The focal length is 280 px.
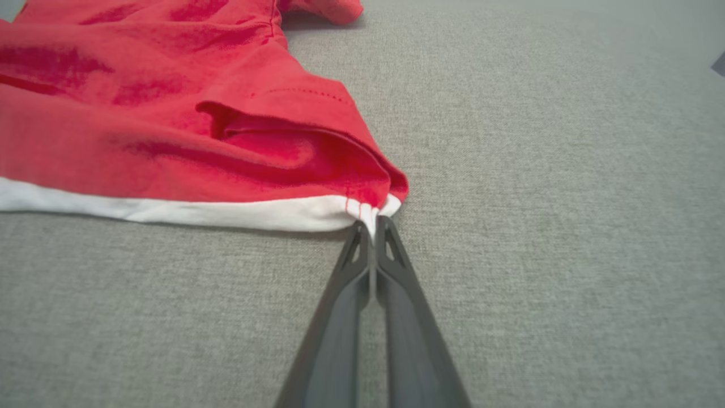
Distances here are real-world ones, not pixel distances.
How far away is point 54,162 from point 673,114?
0.335m

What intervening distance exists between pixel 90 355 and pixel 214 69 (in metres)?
0.150

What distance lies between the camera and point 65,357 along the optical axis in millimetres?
92

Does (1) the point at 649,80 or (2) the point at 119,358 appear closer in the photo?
(2) the point at 119,358

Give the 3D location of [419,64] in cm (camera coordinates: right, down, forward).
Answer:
(4.0, -9.5, 19.1)

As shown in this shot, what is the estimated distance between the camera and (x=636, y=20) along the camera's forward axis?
0.881 feet

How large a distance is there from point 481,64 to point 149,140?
20.1cm

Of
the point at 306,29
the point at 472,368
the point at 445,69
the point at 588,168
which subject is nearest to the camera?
the point at 472,368

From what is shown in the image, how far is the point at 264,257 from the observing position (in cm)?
11.0

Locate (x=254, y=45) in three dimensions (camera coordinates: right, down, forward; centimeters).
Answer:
(-6.9, -10.2, 17.9)

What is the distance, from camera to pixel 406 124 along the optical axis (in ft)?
0.501

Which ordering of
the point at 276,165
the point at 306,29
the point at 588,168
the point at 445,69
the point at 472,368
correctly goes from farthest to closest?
the point at 306,29
the point at 445,69
the point at 588,168
the point at 276,165
the point at 472,368

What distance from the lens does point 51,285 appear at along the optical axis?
10.5 centimetres

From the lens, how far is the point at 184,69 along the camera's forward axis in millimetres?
158

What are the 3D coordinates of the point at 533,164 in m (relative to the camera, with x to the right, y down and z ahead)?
(0.085, -0.019, 0.137)

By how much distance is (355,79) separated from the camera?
180 millimetres

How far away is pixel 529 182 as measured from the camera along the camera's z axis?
130mm

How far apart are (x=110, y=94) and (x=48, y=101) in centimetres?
3.4

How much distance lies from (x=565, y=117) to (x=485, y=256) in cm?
11.1

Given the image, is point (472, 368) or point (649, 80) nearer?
point (472, 368)

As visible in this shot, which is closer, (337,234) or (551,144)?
(337,234)

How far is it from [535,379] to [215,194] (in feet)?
0.432

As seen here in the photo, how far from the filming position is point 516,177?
0.433ft
